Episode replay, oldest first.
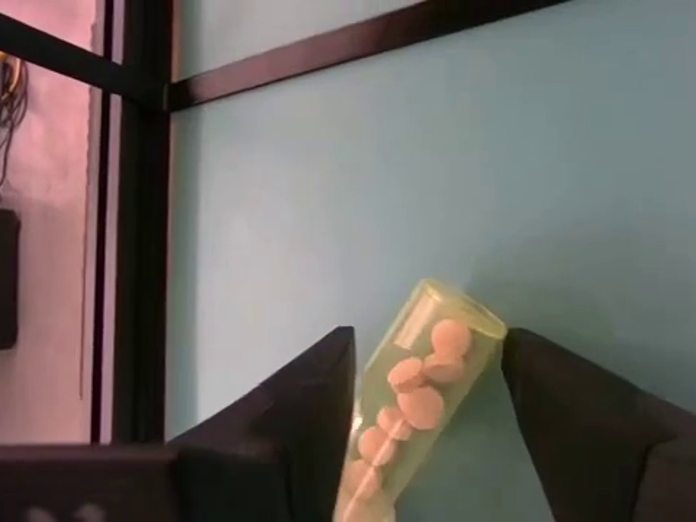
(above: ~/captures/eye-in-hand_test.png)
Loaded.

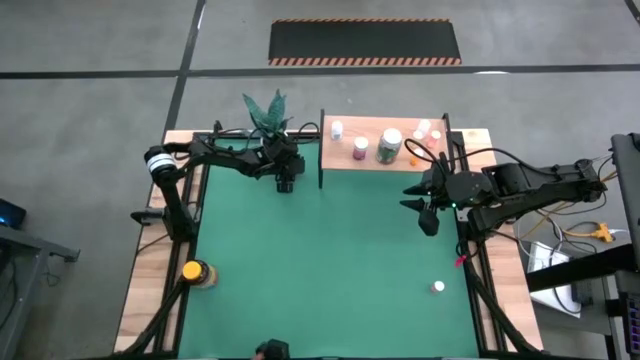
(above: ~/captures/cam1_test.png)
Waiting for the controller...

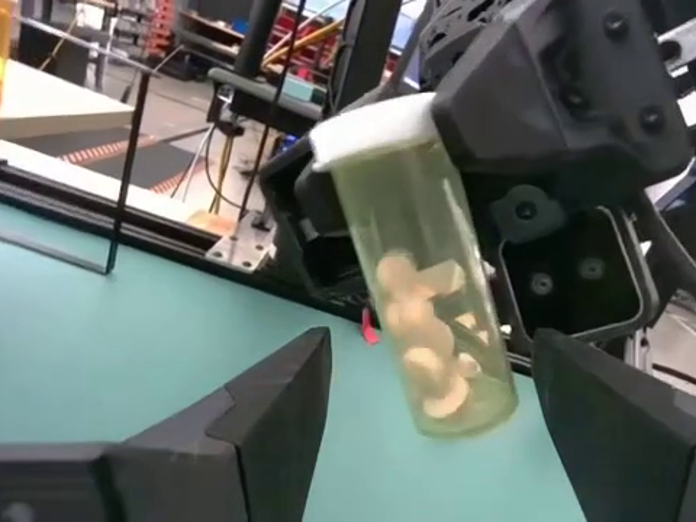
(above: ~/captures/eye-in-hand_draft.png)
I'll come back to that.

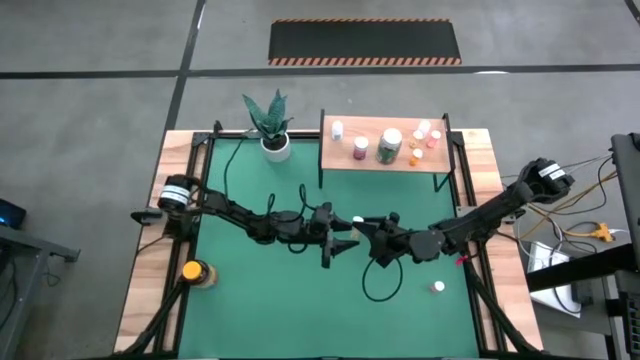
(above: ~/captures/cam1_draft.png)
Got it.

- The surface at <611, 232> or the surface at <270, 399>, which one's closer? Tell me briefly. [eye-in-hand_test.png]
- The surface at <270, 399>.
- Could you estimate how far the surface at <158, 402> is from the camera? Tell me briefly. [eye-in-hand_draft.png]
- About 313 mm from the camera.
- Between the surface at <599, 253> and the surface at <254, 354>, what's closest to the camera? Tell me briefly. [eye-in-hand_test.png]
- Going with the surface at <599, 253>.
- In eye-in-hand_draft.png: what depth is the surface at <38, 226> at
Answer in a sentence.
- The surface at <38, 226> sits about 460 mm away.
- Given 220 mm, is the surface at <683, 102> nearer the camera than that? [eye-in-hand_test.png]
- Yes.
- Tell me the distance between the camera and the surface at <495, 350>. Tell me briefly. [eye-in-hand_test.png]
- About 115 mm from the camera.
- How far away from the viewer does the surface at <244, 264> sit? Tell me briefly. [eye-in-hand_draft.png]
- 493 mm or so.
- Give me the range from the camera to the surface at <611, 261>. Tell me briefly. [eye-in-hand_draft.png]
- Depth: 139 mm.
